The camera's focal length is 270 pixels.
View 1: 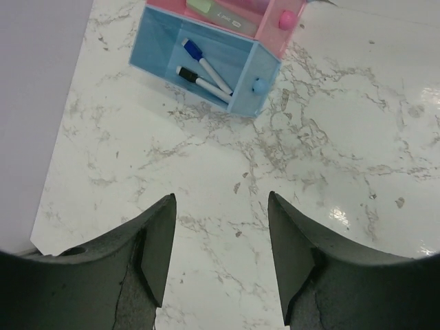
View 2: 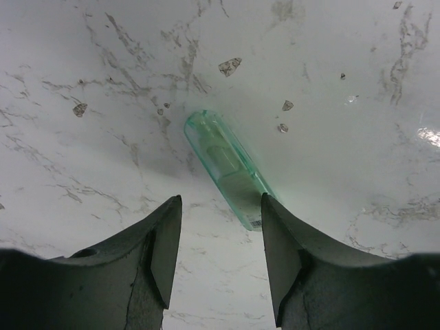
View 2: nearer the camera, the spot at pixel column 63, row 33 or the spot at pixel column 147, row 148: spot at pixel column 63, row 33
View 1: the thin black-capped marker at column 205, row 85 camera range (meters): 0.356
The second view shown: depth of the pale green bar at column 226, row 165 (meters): 0.143
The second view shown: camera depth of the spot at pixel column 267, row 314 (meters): 0.257
